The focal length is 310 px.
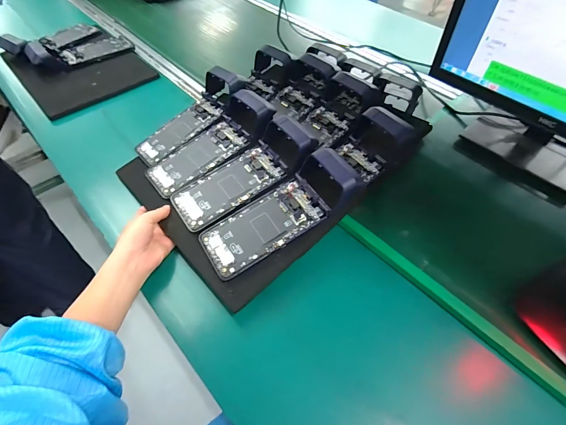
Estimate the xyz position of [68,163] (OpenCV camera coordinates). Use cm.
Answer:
(-45.6, -10.4, 66.7)

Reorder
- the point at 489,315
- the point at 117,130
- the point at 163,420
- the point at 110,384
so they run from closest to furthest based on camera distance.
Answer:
the point at 110,384, the point at 489,315, the point at 117,130, the point at 163,420

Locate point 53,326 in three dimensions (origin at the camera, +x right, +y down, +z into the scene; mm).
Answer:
(-234, 116, 320)

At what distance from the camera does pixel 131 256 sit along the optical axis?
39.4cm

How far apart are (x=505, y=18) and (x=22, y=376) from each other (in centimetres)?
75.5

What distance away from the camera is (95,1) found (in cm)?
104.0

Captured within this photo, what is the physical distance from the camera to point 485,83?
0.552 meters

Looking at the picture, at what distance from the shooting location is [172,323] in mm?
410

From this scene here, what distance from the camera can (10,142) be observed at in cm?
129.4

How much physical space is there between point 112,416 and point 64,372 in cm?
6.7

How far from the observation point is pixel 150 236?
0.431m

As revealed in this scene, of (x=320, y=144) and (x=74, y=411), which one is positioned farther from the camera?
(x=320, y=144)

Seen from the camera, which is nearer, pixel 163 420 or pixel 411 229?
pixel 411 229

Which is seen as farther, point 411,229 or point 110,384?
point 411,229

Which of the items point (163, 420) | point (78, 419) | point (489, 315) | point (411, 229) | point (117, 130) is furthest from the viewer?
point (163, 420)

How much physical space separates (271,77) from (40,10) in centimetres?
101.9

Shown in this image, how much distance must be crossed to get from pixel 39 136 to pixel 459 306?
0.807 m

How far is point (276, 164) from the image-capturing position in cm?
47.3

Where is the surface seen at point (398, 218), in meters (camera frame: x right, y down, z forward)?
(0.177, 0.009, 0.481)

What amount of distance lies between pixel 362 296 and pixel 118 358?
1.097 feet

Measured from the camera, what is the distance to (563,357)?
37.0cm

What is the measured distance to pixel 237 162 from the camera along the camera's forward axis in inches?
19.20

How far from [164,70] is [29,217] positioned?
0.509 meters
